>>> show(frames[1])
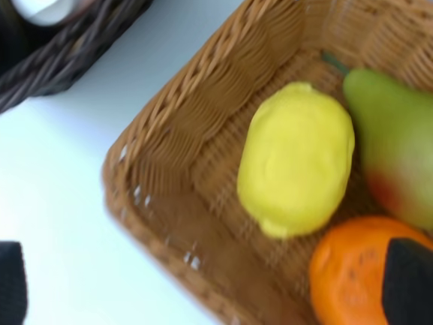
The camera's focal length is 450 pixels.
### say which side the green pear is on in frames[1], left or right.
Right

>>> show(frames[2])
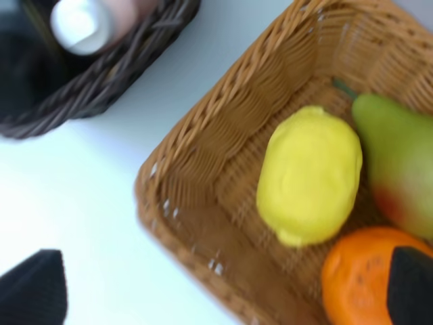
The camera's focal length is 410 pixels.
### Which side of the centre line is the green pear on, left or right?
Right

